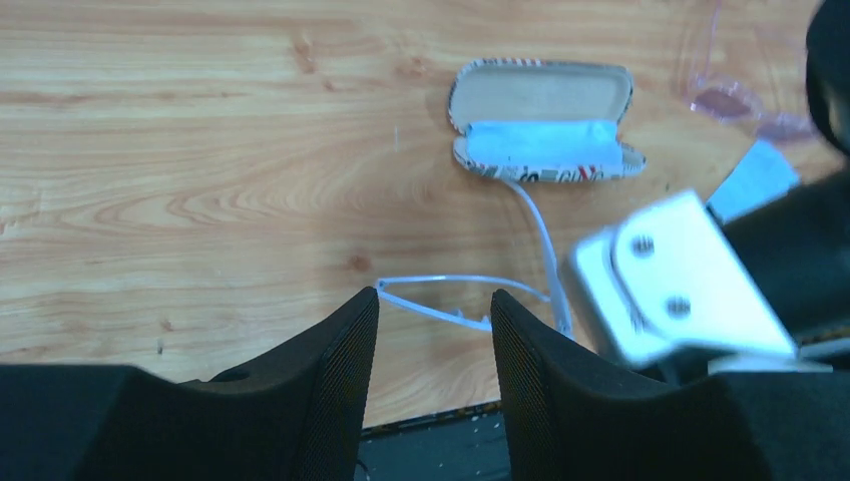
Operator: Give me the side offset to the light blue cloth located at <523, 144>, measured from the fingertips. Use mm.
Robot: right by 72 mm
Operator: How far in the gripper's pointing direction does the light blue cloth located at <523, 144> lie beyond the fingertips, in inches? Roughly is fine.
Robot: 8 in
